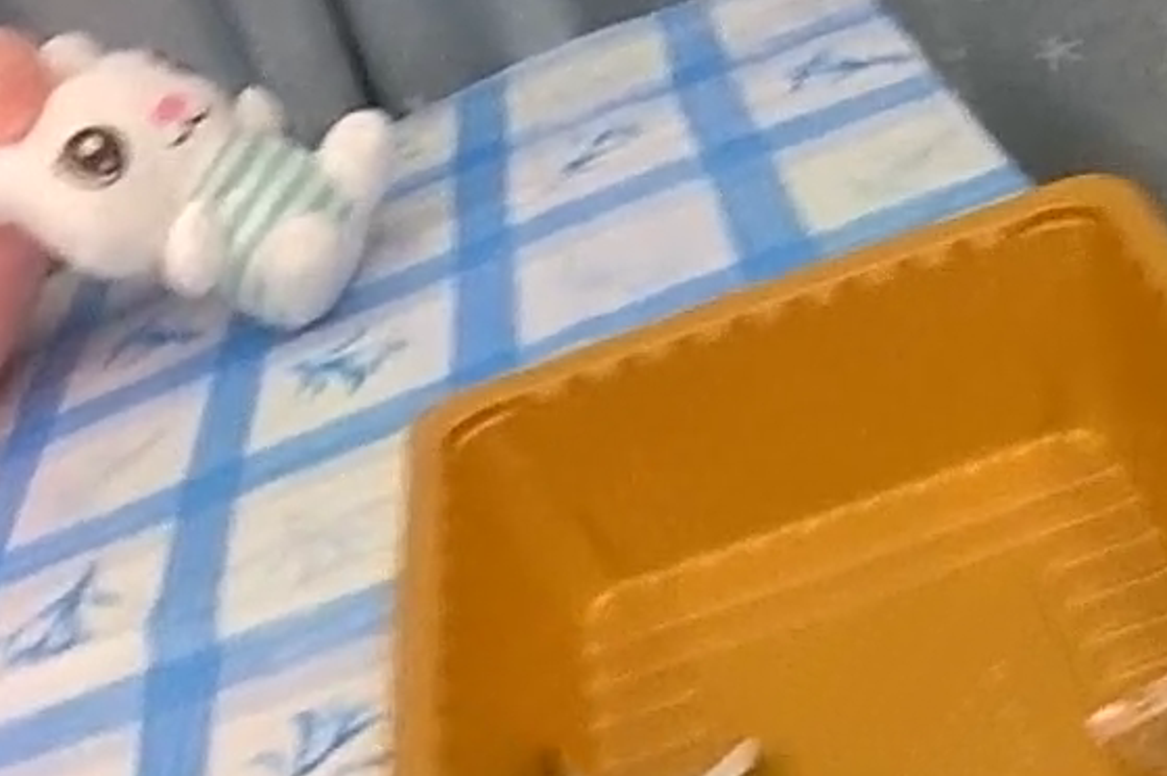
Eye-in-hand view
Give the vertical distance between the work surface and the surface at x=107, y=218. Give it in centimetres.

8.7 centimeters.

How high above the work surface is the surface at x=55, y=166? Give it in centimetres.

11.4 centimeters.

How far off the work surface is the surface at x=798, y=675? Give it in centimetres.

0.0 centimeters.

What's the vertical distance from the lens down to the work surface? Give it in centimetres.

27.9 centimeters.

